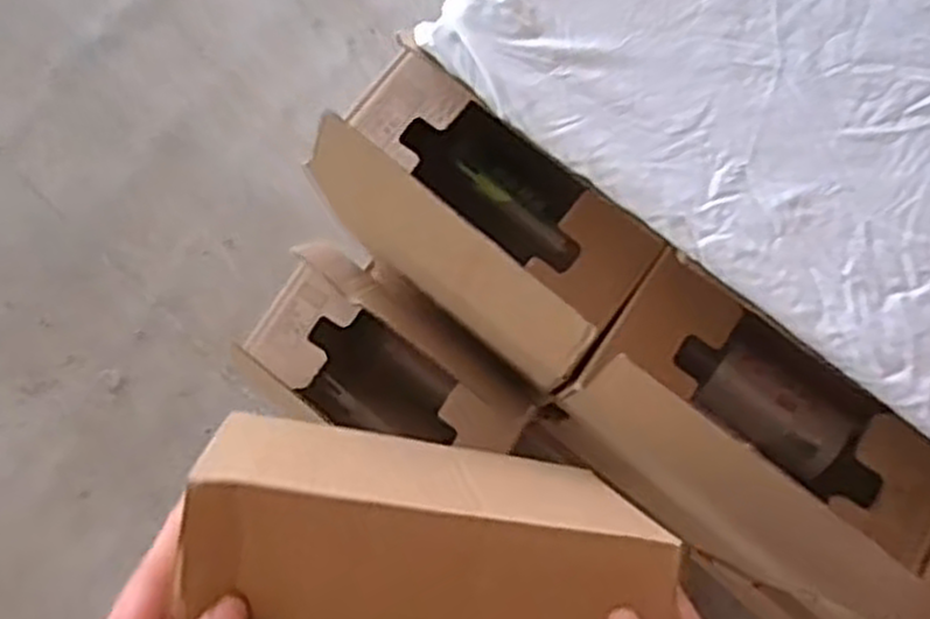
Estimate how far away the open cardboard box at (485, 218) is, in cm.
63.0
